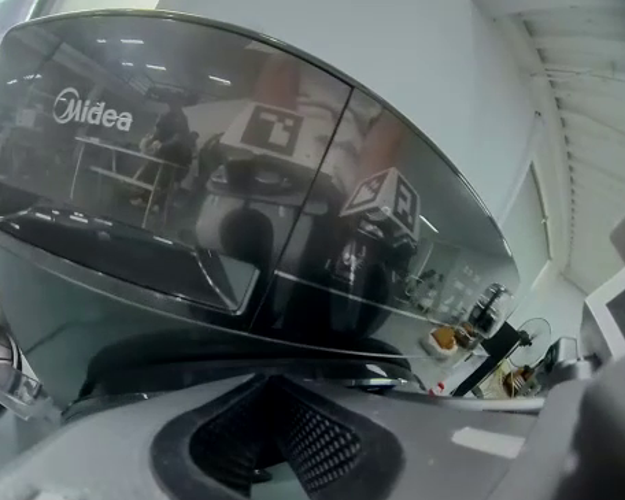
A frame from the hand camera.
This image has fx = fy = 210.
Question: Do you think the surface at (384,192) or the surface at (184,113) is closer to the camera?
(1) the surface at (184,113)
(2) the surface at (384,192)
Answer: (1) the surface at (184,113)

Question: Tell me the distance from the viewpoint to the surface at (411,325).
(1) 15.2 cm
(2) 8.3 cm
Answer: (1) 15.2 cm

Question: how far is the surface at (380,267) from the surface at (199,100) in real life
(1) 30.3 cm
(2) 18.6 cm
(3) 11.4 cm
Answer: (3) 11.4 cm

